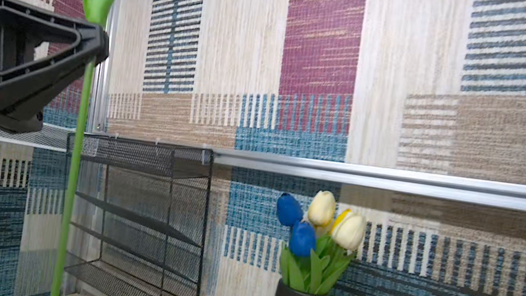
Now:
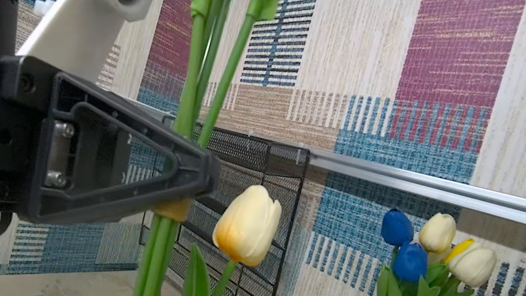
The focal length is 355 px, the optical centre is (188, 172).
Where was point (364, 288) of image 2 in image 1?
[275, 269]
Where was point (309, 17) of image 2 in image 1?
[197, 25]
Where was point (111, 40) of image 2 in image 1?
moved
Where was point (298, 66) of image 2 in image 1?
[193, 71]
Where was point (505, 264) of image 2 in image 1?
[379, 225]
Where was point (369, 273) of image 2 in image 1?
[277, 254]
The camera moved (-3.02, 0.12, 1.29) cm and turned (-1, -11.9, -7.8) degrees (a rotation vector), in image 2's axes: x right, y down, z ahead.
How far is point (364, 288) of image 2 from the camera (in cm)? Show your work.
In image 1: (275, 269)
Lens distortion: small, but non-square pixels can throw off triangulation
Depth by eye ≈ 61.0 cm
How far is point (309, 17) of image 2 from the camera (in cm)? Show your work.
In image 1: (197, 25)
Lens distortion: small, but non-square pixels can throw off triangulation
Depth by eye ≈ 74.3 cm
